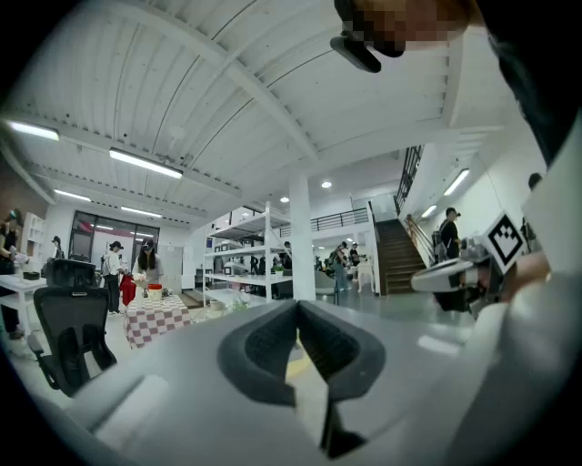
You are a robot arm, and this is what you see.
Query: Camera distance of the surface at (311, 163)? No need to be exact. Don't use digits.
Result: Two hundred seven centimetres.
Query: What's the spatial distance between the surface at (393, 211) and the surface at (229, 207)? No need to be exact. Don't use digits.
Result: Eight hundred seventeen centimetres.
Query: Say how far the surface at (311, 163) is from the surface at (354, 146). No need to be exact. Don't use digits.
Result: Seventy-one centimetres.
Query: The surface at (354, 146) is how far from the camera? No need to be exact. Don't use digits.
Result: One hundred seventy-five centimetres.
